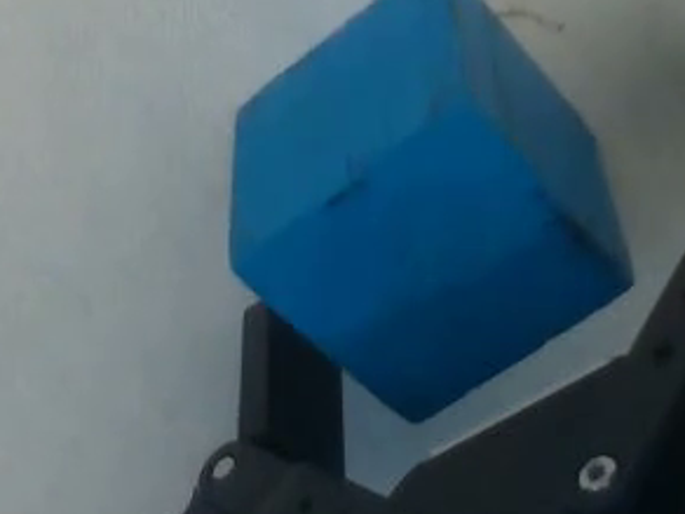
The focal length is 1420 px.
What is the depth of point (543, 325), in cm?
24.3
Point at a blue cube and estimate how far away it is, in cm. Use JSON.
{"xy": [428, 186], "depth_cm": 22.6}
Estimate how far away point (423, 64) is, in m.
0.231
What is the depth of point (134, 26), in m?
0.260
